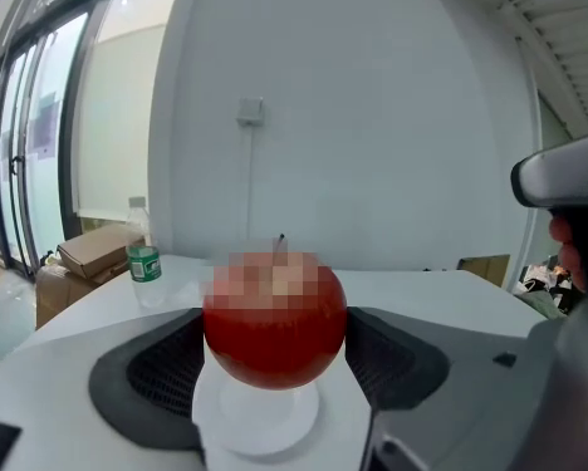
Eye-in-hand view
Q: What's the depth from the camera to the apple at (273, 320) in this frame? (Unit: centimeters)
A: It's 6.6 centimeters away.
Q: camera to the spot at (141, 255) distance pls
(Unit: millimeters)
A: Close to 295 millimeters.
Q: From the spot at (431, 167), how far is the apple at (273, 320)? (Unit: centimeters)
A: Estimated: 88.2 centimeters.
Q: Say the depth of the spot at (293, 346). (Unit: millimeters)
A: Looks like 68 millimeters.
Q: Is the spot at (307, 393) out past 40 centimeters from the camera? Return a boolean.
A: false
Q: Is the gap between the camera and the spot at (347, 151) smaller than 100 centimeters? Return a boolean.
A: true
